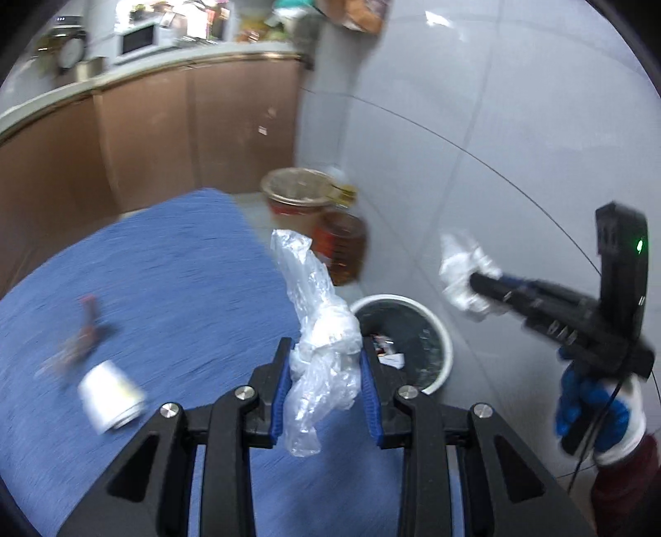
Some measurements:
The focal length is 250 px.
- The spot at pixel x=417, y=185 — depth?
- 54.8 cm
- Looking at this photo, what's the depth of the spot at pixel x=519, y=235?
- 31.7 cm
- What depth does the camera see the spot at pixel x=488, y=331 at?
- 40.8 cm
